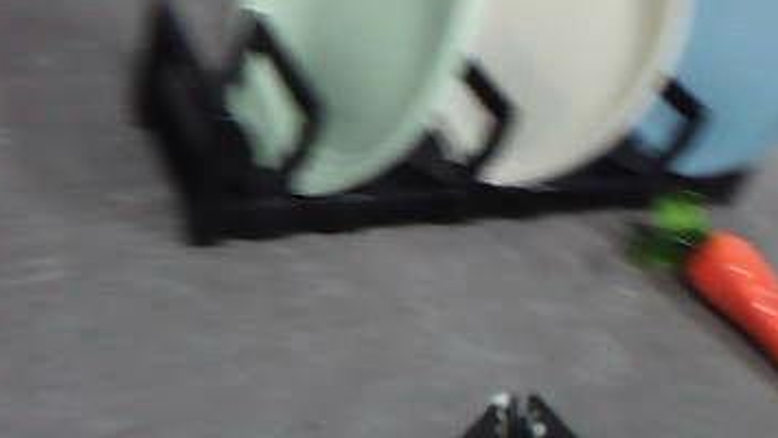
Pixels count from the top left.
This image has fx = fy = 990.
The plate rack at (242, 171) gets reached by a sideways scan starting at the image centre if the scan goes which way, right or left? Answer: Left.
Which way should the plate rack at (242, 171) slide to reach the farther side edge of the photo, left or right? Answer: Right.
